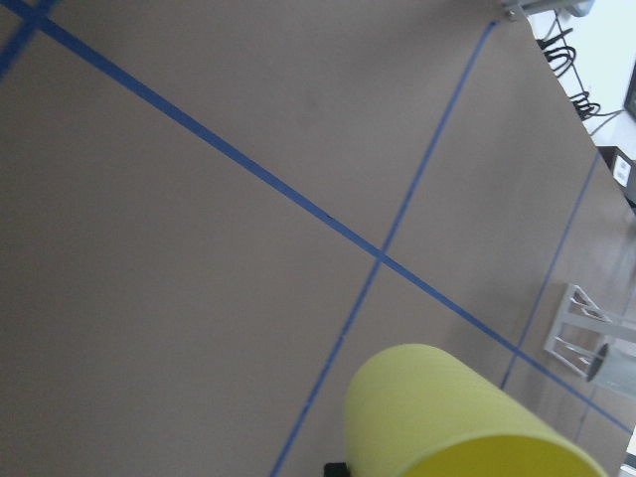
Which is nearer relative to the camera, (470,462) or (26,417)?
(470,462)

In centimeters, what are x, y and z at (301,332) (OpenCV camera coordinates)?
(-1.8, 9.6, 48.7)

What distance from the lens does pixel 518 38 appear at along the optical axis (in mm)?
646

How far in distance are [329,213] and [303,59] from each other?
0.153 meters

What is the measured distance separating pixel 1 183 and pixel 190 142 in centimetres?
13.8

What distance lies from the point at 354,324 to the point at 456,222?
209mm

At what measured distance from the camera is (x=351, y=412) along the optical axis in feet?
0.526

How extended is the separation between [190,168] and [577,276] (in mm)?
784

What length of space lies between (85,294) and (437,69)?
1.487 ft

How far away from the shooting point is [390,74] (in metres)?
0.510

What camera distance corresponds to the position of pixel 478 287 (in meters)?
0.677

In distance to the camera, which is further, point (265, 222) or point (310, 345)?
point (310, 345)

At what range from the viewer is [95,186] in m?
0.347

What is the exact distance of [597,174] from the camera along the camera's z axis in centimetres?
86.3

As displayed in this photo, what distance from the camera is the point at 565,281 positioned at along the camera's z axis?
2.788 feet

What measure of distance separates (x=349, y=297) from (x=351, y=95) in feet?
0.717

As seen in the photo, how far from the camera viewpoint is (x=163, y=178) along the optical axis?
37.6cm

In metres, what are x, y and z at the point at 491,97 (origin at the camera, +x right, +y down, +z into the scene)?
(0.235, -0.195, 0.629)

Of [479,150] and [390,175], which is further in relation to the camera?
[479,150]

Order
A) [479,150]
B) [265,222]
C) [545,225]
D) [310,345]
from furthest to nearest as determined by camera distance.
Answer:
[545,225] > [479,150] > [310,345] > [265,222]

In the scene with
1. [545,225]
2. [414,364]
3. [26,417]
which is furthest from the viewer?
[545,225]

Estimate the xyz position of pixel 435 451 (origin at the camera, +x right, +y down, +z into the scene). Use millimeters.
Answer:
(29, 52, 113)

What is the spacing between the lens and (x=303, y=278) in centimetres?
47.7
